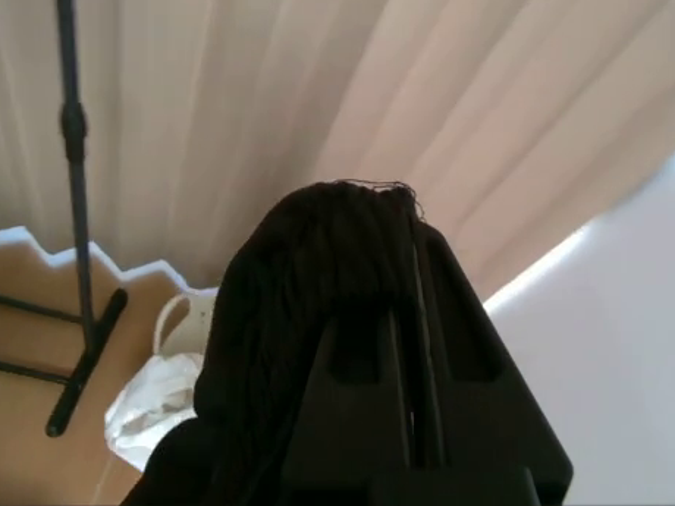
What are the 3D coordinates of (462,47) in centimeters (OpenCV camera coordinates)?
(20.8, -33.8, 77.5)

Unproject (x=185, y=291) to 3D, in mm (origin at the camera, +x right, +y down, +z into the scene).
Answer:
(-464, 119, 1482)

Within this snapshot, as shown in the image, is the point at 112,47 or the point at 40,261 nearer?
the point at 112,47

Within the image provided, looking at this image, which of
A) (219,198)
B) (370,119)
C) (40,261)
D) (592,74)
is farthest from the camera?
(40,261)

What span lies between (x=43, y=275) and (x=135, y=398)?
621 mm

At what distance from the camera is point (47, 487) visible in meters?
1.09

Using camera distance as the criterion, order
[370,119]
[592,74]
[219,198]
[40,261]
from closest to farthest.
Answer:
[592,74] < [370,119] < [219,198] < [40,261]

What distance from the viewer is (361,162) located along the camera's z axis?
100.5 cm

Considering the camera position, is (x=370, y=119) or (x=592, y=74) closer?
(x=592, y=74)

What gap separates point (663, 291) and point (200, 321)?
3.205ft

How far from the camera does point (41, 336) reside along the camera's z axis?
1.26 m

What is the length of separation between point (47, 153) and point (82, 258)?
36.0 cm

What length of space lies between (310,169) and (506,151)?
1.345 feet

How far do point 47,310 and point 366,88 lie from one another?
3.402 feet

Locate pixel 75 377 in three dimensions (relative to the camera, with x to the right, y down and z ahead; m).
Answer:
(-0.654, 0.313, 1.210)

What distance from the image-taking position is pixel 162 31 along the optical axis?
0.85 meters

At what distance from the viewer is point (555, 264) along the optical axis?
3.734ft

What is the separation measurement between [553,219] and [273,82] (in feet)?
2.21

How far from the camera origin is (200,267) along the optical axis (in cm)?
139.2

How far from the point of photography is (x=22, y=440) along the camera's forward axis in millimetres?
1125

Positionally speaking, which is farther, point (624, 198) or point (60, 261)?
point (60, 261)

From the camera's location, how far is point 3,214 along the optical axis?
51.96 inches

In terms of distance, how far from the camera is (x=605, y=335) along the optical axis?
0.92m
